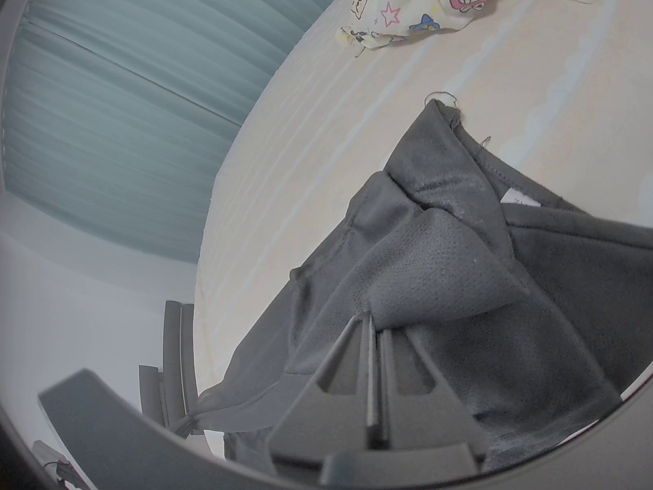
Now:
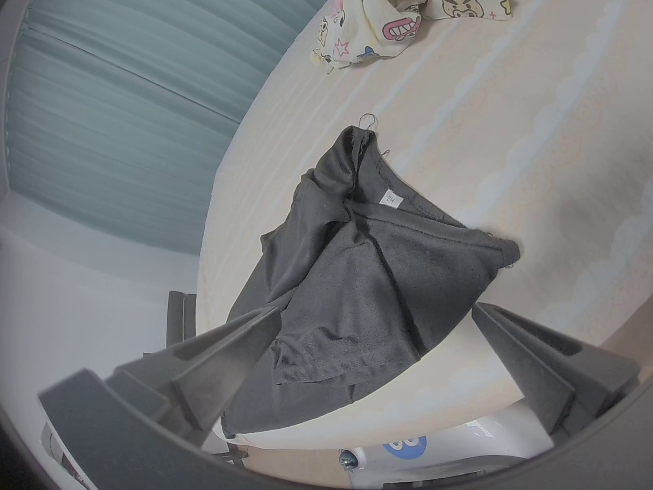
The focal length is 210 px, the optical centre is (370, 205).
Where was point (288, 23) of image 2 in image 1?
[295, 22]
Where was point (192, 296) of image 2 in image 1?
[190, 307]
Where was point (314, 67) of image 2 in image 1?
[338, 51]
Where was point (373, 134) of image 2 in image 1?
[461, 116]
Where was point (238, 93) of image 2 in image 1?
[241, 94]
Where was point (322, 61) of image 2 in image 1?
[351, 40]
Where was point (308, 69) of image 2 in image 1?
[326, 58]
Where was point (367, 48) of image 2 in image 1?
[425, 16]
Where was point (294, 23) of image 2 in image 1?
[300, 22]
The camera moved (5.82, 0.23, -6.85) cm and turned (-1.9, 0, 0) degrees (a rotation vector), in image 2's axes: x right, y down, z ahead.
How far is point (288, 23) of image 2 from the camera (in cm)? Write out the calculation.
Match in image 1: (295, 22)
Lens distortion: too large to triangulate
Depth ≈ 107.5 cm
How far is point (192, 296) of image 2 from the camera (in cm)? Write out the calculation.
Match in image 1: (190, 307)
Lens distortion: too large to triangulate
Depth ≈ 160.6 cm
